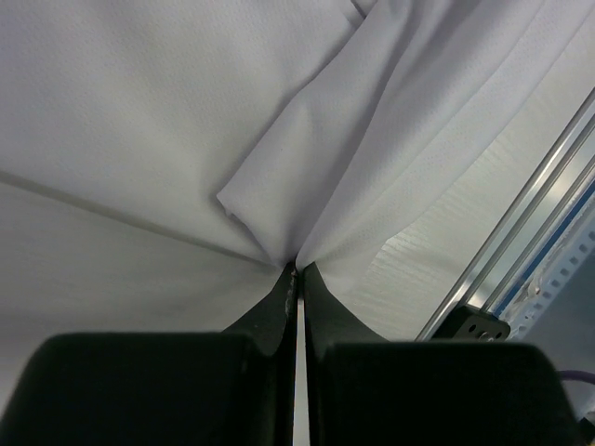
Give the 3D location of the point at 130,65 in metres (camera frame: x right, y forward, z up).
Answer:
(-0.047, 0.099, 0.044)

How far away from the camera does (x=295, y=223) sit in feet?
0.46

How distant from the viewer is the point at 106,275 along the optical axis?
12.4 cm

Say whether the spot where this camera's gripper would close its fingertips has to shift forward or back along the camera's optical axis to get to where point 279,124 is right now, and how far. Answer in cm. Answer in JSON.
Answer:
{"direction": "back", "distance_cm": 2.6}

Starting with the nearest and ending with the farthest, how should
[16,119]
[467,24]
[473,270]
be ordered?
[16,119] < [467,24] < [473,270]

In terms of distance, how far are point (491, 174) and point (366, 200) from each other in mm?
102

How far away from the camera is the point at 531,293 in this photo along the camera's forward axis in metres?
0.26

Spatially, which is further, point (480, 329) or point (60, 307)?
point (480, 329)

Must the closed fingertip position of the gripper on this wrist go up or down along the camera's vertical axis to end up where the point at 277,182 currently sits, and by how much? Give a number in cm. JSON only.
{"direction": "up", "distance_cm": 3.3}

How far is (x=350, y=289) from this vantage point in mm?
175

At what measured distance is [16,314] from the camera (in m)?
0.12

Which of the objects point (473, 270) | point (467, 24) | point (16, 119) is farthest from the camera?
point (473, 270)

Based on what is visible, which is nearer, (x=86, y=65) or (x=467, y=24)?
(x=86, y=65)

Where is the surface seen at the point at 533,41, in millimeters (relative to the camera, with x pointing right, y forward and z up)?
(83, 129, 66)

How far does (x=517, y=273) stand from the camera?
0.819 feet

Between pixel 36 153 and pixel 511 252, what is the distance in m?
0.25

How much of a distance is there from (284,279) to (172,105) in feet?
0.21

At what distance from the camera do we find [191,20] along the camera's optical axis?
100mm

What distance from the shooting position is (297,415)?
0.10m

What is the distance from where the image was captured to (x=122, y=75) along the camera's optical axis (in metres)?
0.10

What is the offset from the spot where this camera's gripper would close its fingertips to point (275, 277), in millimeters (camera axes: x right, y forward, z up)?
(-10, 8, -4)

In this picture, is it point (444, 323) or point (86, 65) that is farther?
point (444, 323)

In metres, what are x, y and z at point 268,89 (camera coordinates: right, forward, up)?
(-0.011, 0.119, 0.044)

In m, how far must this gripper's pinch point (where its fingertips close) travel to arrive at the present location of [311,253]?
0.02

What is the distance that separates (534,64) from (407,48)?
52 mm

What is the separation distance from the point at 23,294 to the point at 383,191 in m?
0.12

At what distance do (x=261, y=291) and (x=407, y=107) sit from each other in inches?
3.69
